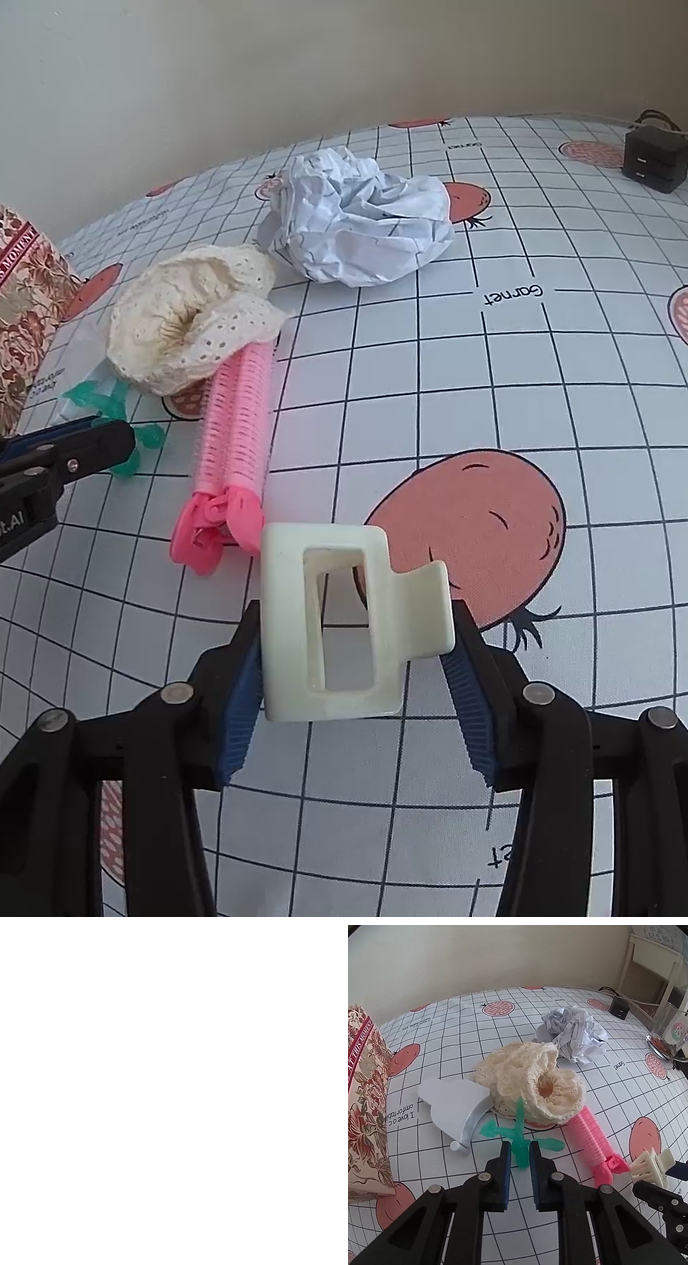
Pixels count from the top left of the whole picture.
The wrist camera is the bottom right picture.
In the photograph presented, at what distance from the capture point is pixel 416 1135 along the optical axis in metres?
0.142

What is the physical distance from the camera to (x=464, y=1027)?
0.243 m

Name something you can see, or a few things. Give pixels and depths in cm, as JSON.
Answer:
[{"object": "worktop", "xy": [610, 1092], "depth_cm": 18.0}]

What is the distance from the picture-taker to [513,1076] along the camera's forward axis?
0.119 meters

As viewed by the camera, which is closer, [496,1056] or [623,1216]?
[623,1216]

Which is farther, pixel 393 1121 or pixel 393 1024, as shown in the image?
pixel 393 1024

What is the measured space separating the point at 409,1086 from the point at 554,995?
0.365 meters

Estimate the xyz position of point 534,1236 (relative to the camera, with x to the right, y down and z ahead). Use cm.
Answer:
(1.4, 11.9, 9.6)

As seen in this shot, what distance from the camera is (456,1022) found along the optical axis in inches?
9.96

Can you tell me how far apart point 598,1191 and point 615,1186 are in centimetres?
8.9

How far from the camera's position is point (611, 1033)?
0.258 m

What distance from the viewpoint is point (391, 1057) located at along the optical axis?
0.207 meters

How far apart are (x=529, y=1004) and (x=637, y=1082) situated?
0.812 ft

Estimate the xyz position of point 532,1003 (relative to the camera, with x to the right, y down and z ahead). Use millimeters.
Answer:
(30, -192, 298)

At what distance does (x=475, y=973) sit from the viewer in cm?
33.5

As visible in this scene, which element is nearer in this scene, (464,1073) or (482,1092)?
(482,1092)

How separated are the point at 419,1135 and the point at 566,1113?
146 millimetres

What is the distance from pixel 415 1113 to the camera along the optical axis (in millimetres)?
156
